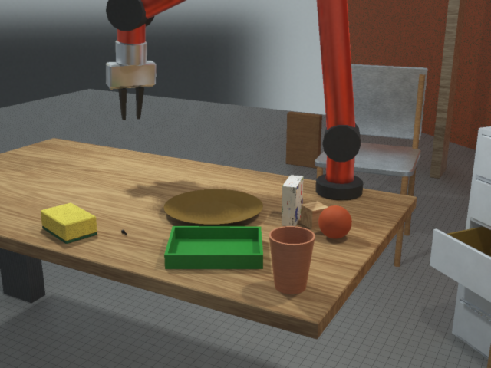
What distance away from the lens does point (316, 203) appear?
1279mm

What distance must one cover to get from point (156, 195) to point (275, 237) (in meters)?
0.517

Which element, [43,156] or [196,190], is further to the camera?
[43,156]

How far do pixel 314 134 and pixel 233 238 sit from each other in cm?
297.7

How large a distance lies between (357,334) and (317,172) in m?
0.808

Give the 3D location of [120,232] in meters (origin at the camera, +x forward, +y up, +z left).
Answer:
(1.233, -0.100, 0.257)

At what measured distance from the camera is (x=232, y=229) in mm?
1191

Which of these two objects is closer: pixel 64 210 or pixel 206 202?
pixel 64 210

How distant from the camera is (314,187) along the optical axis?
1.509 m

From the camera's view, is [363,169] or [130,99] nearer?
[363,169]

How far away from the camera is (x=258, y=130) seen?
17.121ft

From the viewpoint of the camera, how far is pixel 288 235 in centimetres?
102.4

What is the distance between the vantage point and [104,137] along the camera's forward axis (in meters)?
4.969

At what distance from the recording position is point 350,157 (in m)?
1.388

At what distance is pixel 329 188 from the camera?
1.414m

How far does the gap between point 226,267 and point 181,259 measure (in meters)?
0.082

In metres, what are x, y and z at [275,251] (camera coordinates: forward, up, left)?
(0.973, -0.109, -0.048)
